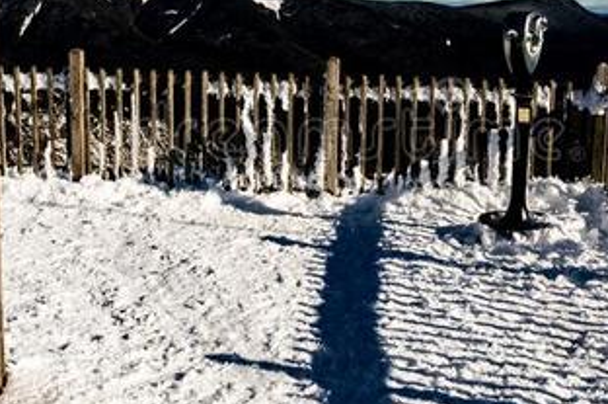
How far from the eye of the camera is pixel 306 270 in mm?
7110

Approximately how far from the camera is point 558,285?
6485 millimetres

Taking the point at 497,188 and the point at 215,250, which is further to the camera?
the point at 497,188

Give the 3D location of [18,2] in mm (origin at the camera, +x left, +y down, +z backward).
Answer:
(17624, -12353, -48719)

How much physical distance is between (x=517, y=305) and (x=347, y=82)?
14.4 ft

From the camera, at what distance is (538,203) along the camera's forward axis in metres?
8.91

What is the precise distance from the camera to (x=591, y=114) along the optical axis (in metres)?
9.50

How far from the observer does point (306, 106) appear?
9.99 m

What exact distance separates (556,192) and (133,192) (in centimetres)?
512

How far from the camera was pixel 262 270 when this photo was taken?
7096mm

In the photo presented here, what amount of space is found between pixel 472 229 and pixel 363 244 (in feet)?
3.80

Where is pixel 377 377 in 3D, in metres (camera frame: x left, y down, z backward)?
(-0.45, 1.06, -4.87)

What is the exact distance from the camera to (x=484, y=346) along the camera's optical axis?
5336 mm

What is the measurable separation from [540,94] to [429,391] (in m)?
6.48

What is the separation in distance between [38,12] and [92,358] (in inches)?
1810

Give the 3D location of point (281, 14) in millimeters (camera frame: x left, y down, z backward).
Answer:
(1481, -12314, -50619)

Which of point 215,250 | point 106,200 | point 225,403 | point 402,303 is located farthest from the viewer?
point 106,200

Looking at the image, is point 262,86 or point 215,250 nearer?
point 215,250

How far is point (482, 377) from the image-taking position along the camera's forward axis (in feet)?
16.0

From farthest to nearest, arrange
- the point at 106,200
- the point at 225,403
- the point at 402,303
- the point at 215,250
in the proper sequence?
the point at 106,200 > the point at 215,250 > the point at 402,303 > the point at 225,403

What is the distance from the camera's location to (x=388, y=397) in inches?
181

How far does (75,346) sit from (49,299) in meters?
1.04

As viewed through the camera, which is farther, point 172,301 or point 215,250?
point 215,250
